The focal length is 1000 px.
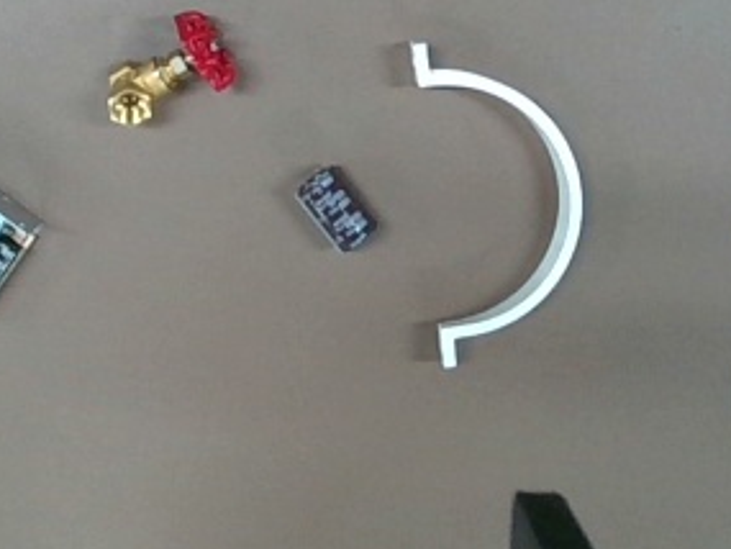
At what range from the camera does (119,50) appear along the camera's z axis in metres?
0.586

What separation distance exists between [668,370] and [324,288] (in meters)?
0.225

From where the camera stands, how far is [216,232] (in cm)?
61.8

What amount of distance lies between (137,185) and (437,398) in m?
0.234

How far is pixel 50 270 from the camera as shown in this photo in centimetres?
61.7

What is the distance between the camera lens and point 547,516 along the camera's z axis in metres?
0.146

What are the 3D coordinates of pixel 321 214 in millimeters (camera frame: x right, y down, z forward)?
(-27, -36, 593)

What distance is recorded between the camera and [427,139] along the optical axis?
612 mm

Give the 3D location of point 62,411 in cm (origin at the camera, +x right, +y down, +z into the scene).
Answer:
(-19.6, 8.8, 64.0)

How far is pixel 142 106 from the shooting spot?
0.565m

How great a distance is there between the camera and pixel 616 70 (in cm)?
60.9

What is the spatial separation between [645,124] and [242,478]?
0.339m

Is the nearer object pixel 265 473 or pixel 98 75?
pixel 98 75

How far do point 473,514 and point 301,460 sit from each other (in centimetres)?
11.8

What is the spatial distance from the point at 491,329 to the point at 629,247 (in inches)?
4.05

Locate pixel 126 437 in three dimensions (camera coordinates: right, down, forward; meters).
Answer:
(-0.155, 0.105, 0.647)

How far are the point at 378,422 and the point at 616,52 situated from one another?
27.5cm

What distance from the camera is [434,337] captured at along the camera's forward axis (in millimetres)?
643

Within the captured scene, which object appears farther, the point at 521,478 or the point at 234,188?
the point at 521,478

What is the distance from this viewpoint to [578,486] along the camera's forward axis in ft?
2.210
